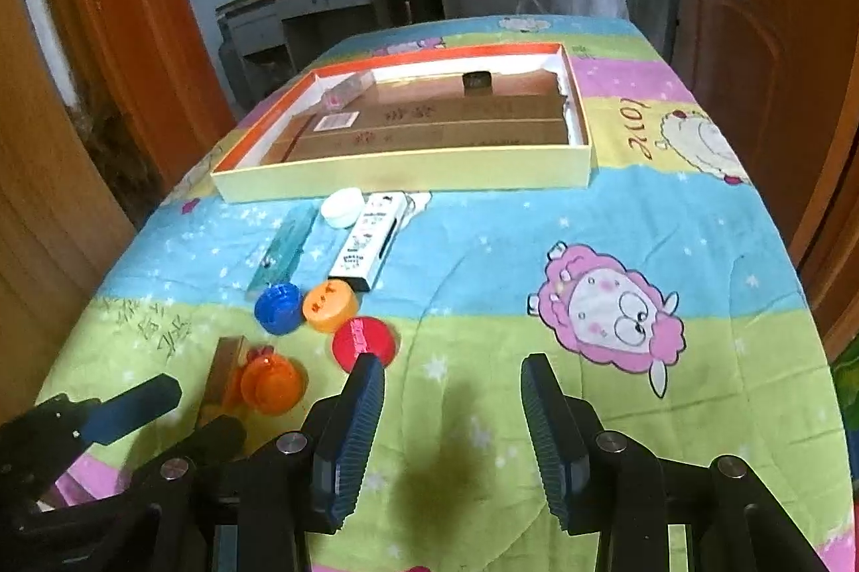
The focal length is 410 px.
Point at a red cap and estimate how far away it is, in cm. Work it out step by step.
Location: (361, 335)
Edge pixels: (332, 347), (394, 338)
Span in the image = sqrt((394 - 332)**2 + (347 - 338)**2) = 63 px
Real span ~ 3.1 cm
Distance = focal length * real span / span in the image = 410 * 3.1 / 63 = 20.2 cm
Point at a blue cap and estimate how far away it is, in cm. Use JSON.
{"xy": [276, 307], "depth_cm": 21.4}
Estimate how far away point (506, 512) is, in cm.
13.6
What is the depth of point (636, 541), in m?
0.047
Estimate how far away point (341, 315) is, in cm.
20.6
